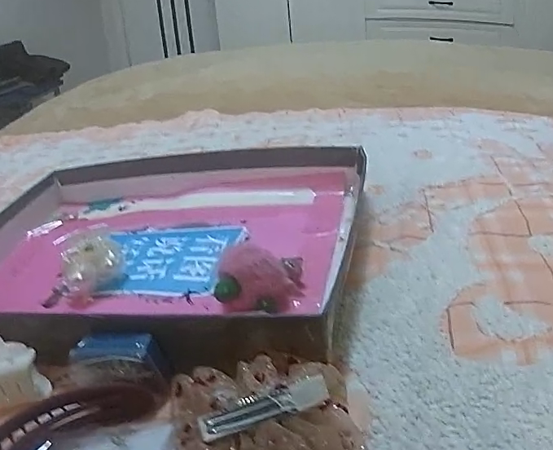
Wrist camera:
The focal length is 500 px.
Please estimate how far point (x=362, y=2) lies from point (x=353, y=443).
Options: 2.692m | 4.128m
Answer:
2.692m
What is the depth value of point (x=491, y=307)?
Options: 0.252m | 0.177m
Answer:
0.252m
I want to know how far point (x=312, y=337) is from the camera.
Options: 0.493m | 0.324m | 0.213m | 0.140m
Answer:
0.213m
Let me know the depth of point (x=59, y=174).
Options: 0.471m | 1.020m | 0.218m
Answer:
0.471m
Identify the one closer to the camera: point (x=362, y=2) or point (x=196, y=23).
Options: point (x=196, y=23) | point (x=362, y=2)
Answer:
point (x=362, y=2)
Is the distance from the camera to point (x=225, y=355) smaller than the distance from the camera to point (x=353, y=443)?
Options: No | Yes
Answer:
No
